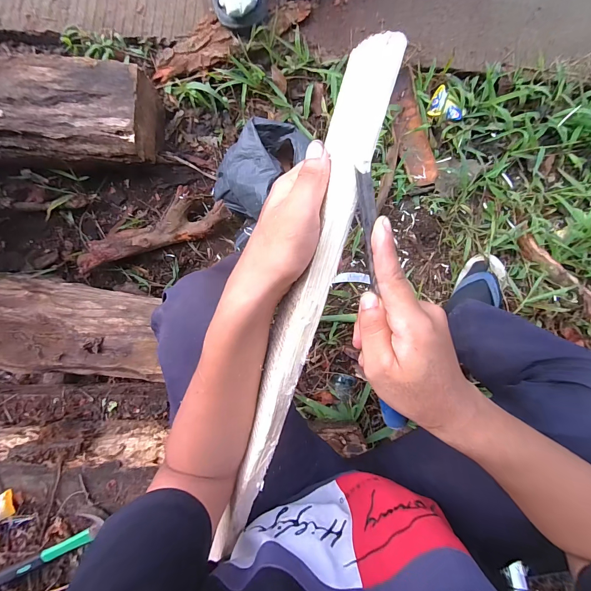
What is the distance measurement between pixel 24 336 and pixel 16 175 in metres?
0.412

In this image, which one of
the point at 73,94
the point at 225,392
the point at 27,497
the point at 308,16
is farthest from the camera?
the point at 308,16

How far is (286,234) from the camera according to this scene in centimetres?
20.4

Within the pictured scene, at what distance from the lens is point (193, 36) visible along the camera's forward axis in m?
0.779

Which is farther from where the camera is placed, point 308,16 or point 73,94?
point 308,16

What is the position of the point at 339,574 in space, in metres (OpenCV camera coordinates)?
(0.039, 0.249, 0.280)

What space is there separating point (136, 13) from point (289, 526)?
1.132 meters

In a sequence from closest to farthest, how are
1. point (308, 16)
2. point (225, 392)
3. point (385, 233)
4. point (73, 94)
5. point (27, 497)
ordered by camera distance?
point (385, 233)
point (225, 392)
point (27, 497)
point (73, 94)
point (308, 16)

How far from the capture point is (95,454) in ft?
1.967

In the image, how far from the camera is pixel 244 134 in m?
0.673

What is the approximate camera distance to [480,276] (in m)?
0.712

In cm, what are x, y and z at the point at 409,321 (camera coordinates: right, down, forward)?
(7.5, 1.7, 20.7)

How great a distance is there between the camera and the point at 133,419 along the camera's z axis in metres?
0.692

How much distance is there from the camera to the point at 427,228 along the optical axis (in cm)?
77.8

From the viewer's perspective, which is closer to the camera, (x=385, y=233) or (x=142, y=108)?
(x=385, y=233)

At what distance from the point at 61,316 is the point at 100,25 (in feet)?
2.424

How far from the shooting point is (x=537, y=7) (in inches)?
31.23

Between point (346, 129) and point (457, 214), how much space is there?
0.680m

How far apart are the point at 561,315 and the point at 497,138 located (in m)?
0.473

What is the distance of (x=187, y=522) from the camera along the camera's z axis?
0.243 metres

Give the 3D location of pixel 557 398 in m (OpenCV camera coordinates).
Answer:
(0.274, 0.108, 0.328)

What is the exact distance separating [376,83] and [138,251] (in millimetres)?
705

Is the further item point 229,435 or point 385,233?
point 229,435
